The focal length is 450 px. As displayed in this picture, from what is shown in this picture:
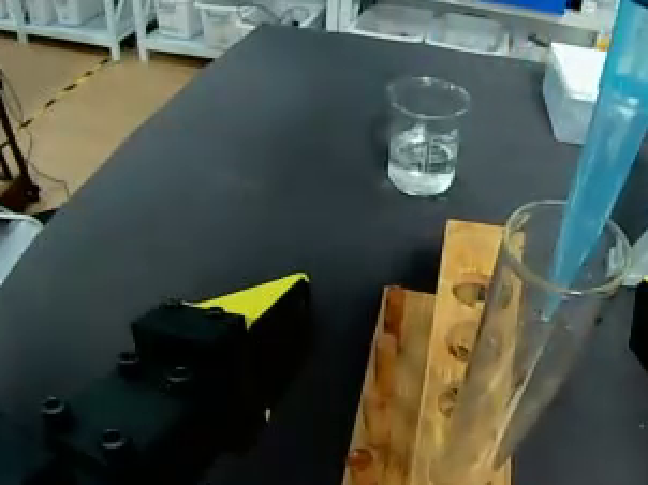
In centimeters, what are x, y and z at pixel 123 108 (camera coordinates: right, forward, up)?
(-98.2, 193.6, 53.7)

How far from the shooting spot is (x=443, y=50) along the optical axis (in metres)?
0.583

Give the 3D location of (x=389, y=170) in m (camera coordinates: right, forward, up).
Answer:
(0.057, 0.389, 0.063)

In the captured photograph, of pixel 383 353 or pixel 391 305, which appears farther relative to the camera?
pixel 391 305

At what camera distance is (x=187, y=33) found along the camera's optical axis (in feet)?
6.879

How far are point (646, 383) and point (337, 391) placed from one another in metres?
0.195

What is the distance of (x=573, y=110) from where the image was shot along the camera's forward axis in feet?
1.274

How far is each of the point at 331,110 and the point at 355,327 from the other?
26.6 cm

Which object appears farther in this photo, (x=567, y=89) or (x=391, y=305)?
(x=567, y=89)

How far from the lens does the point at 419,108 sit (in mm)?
352

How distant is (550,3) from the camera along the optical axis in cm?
131.5

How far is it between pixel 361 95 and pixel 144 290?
0.326 metres

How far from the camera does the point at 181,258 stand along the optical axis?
0.339m

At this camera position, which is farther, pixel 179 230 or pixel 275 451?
pixel 179 230

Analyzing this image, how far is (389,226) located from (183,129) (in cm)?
24.4

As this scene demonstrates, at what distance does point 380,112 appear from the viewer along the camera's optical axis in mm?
472

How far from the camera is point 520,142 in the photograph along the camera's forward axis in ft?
1.388
